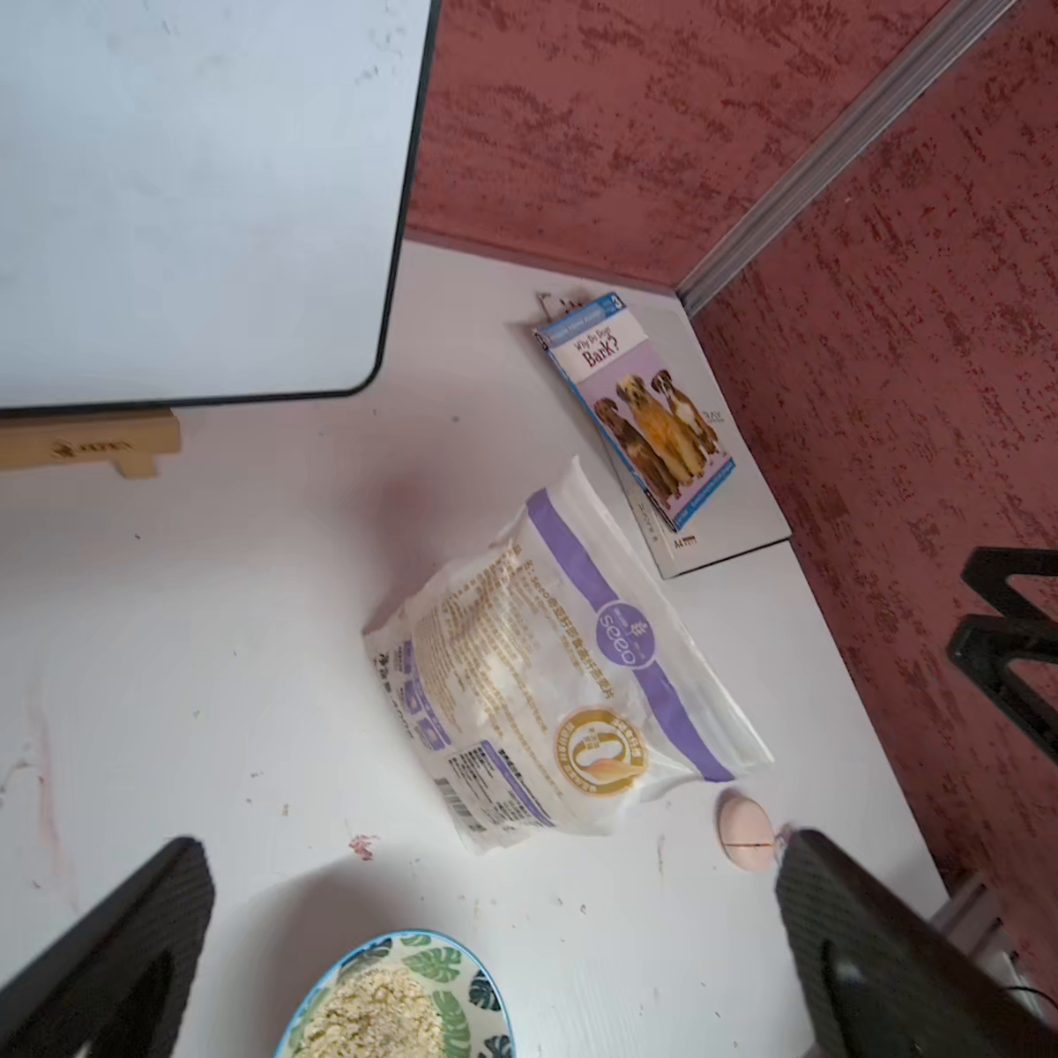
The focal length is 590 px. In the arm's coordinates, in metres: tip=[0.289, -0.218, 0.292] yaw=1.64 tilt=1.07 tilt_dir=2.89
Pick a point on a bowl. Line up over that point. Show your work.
Bowl: at (398, 997)
Going straight down, the gripper lands at: (227, 879)
Error right in the image: about 0.089 m
Error up in the image: about -0.049 m
Image right, in the arm's axes = (cos(yaw), sin(yaw)) = (cos(1.64), sin(1.64)) = (-0.069, 0.998)
Image up, in the arm's axes = (-sin(yaw), cos(yaw)) = (-0.998, -0.069)
Move = error right * image right + error up * image up = 0.089 * (-0.069, 0.998) + (-0.049) * (-0.998, -0.069) = (0.043, 0.092) m
New position = tip + move = (0.289, -0.218) + (0.043, 0.092) = (0.332, -0.126) m
Distance to move = sqrt(0.043^2 + 0.092^2) = 0.102 m
Already lined up (within 0.02 m)? 0.102 >= 0.02, so no
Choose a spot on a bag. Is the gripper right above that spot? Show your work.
Bag: at (554, 696)
Going straight down, the gripper lands at: (227, 879)
Error right in the image: about 0.114 m
Error up in the image: about 0.071 m
Image right, in the arm's axes = (cos(yaw), sin(yaw)) = (cos(1.64), sin(1.64)) = (-0.069, 0.998)
Image up, in the arm's axes = (-sin(yaw), cos(yaw)) = (-0.998, -0.069)
Move = error right * image right + error up * image up = 0.114 * (-0.069, 0.998) + 0.071 * (-0.998, -0.069) = (-0.079, 0.109) m
New position = tip + move = (0.289, -0.218) + (-0.079, 0.109) = (0.210, -0.109) m
Distance to move = sqrt((-0.079)^2 + 0.109^2) = 0.135 m
Lined up (within 0.02 m)? 0.135 >= 0.02, so no
